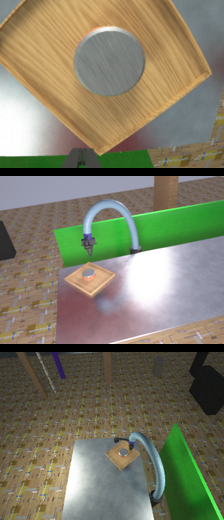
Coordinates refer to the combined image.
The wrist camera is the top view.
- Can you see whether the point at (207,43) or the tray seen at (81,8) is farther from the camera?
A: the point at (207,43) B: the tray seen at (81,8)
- A: the point at (207,43)
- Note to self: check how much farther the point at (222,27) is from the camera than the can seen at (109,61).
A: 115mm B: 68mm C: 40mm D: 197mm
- C: 40mm
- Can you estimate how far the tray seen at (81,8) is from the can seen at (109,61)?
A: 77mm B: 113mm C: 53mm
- A: 77mm
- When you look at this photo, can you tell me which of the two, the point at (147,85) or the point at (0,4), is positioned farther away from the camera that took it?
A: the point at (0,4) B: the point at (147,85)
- B: the point at (147,85)
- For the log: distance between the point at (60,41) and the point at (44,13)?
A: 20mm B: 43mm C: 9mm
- B: 43mm
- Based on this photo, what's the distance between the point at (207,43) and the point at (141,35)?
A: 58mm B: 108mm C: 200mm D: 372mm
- B: 108mm
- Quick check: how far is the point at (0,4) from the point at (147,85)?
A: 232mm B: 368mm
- A: 232mm
